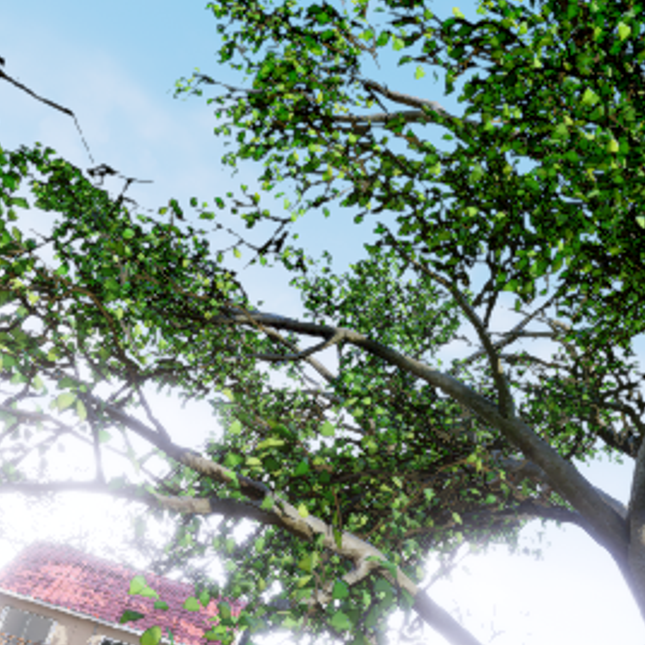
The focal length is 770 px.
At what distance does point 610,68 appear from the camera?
16.5 ft

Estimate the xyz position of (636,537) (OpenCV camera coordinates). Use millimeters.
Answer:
(2905, 2021, 6996)

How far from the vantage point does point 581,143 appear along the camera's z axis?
5.53 meters

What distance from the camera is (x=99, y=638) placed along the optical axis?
40406mm

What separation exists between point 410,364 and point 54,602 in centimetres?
3770

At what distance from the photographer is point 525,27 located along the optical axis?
9.49 m

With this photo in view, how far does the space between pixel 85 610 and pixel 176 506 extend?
40514 millimetres

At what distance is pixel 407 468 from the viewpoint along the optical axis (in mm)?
7813

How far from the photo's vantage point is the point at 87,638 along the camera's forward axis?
40.4 meters

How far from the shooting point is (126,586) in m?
44.1

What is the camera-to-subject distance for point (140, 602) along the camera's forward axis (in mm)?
42766

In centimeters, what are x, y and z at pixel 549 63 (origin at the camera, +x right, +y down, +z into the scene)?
(162, -181, 561)

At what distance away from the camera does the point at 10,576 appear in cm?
4155

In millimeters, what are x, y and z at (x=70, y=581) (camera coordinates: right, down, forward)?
(-14332, 14945, 43034)
